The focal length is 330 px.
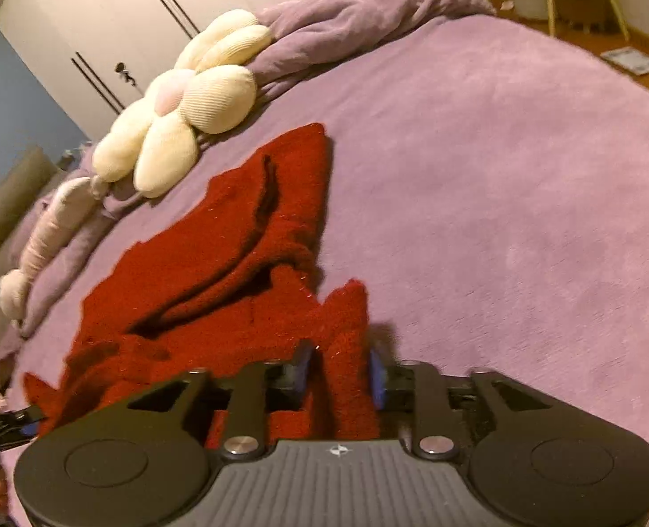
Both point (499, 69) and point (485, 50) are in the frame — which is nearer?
point (499, 69)

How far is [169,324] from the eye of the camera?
0.904 feet

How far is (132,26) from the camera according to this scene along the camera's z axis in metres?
1.47

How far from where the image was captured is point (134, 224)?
62.4 centimetres

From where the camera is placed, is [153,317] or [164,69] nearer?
[153,317]

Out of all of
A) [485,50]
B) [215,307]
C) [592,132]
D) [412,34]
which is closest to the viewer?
[592,132]

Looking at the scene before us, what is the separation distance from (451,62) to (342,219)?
0.26 m

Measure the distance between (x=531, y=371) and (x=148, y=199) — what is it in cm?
76.7

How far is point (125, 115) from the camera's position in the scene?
689mm

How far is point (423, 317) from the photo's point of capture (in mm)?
164

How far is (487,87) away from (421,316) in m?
0.24

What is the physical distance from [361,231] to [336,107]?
0.805 ft

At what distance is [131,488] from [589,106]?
327 mm

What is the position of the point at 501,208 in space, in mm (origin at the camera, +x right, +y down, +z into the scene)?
(105, -34, 176)

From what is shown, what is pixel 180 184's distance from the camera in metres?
0.58

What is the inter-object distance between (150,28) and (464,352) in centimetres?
240.1

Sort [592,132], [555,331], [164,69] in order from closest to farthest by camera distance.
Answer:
[555,331] < [592,132] < [164,69]

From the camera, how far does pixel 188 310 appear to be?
0.26 metres

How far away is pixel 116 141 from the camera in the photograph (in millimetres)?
626

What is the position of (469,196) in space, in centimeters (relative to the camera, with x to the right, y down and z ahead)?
(9.2, -4.3, 19.5)

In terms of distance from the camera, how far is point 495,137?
8.46 inches

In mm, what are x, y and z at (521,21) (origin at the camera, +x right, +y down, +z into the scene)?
(1201, -1529, 1375)
